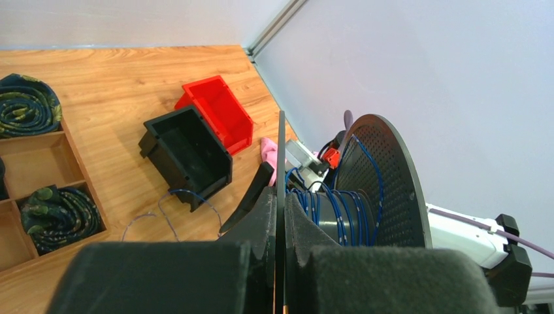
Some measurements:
(1) Hey, could you tell me where the perforated grey spool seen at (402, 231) sits relative to the gripper camera? Give me x, y, z in inches, with the axes defined as x forward, y left, z up.
Solution: (5.6, -2.4, -1.4)
